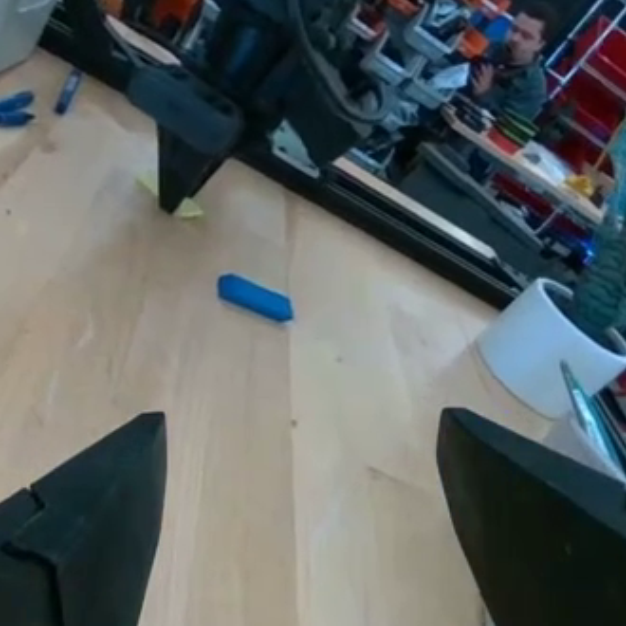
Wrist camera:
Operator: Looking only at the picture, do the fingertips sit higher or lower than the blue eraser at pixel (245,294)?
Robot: lower
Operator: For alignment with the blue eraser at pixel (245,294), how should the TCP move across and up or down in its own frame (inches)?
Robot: left 0.4 inches and down 2.2 inches
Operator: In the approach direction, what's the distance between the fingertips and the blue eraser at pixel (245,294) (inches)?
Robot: ~10.4 inches
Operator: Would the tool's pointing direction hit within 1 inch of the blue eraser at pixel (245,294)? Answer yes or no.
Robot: no
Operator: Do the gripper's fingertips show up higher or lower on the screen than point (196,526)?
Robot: higher
